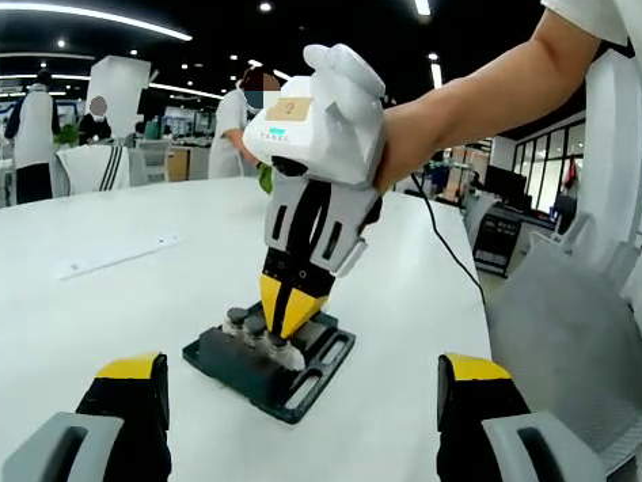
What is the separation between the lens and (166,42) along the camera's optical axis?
395.9 cm

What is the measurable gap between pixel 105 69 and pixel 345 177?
21.304ft

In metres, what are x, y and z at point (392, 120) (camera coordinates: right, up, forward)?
(0.054, 0.088, 0.193)

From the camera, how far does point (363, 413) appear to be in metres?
0.23

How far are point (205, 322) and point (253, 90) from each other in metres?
1.71

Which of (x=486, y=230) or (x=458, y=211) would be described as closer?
(x=458, y=211)

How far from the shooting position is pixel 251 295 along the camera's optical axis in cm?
40.2

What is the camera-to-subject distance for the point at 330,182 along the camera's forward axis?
195 mm

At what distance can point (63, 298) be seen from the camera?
269 millimetres

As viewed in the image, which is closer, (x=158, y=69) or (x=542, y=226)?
(x=542, y=226)

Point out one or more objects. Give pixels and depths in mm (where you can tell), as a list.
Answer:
- broad white table [18, 329]
- small bench vise [268, 360]: 220 mm

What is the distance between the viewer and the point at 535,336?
28.7 cm

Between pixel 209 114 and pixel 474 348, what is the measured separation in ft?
22.00

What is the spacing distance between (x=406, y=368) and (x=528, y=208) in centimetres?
358.5

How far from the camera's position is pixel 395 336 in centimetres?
35.9

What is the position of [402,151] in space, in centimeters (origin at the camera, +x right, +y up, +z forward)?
(5.9, 6.4, 19.4)

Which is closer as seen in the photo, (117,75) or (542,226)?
(542,226)

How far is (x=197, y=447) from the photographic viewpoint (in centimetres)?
16.2
